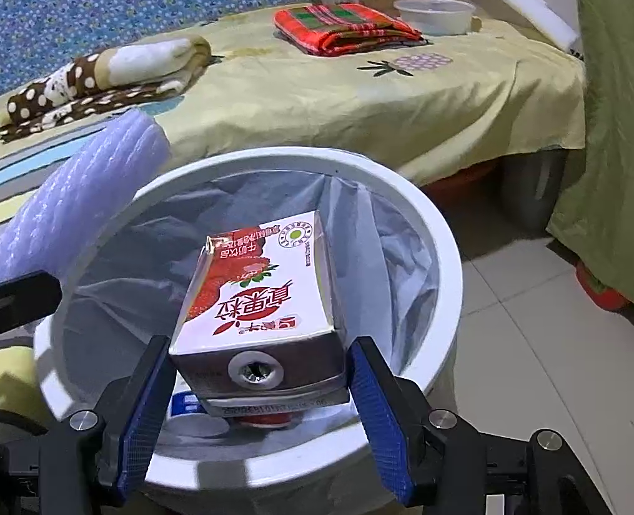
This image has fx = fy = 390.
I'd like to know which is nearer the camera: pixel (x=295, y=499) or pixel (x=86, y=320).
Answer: Pixel (x=295, y=499).
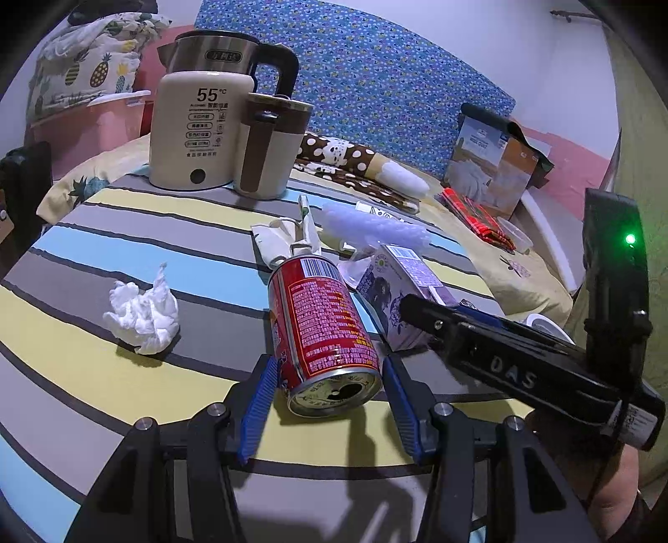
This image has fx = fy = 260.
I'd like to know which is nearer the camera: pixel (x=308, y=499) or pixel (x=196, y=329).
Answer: Pixel (x=308, y=499).
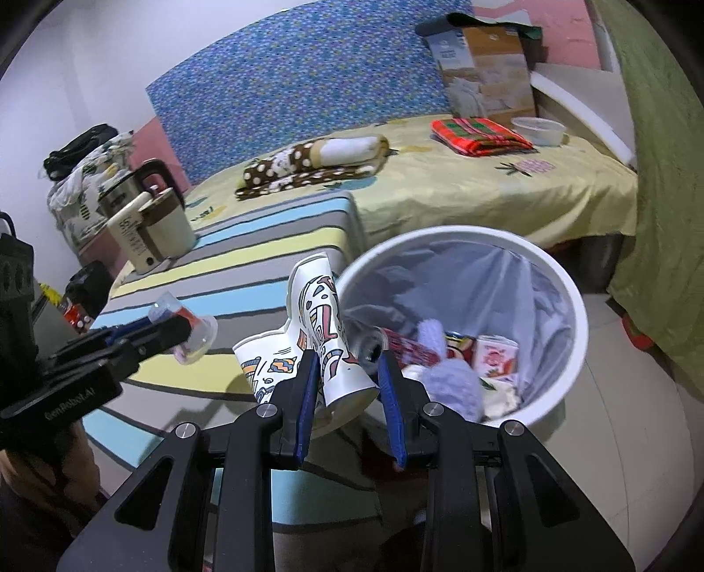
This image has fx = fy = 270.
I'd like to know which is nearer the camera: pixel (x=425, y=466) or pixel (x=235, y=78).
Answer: Pixel (x=425, y=466).
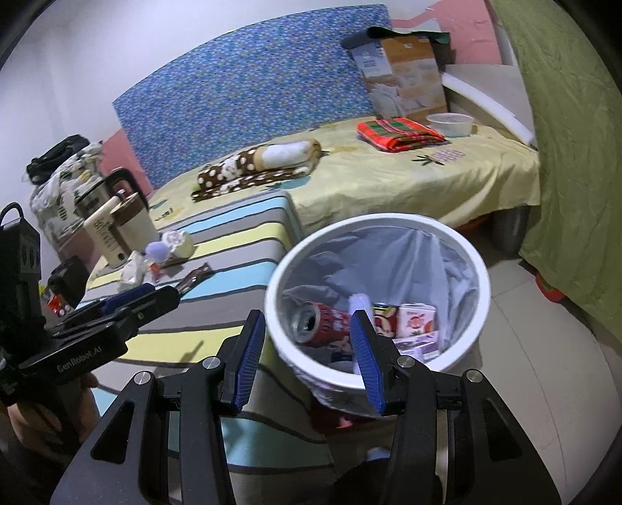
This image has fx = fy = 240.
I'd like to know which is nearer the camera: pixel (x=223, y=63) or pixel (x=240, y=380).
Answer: Pixel (x=240, y=380).
